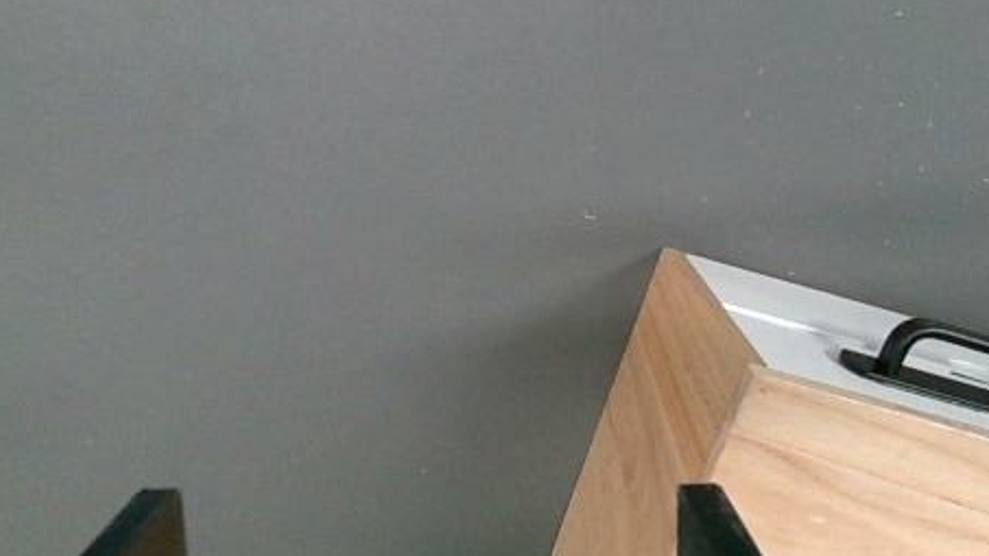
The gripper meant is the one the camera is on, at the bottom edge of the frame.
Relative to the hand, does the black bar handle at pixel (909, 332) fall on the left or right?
right
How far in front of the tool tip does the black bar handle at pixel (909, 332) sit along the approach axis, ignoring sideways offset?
26.9cm
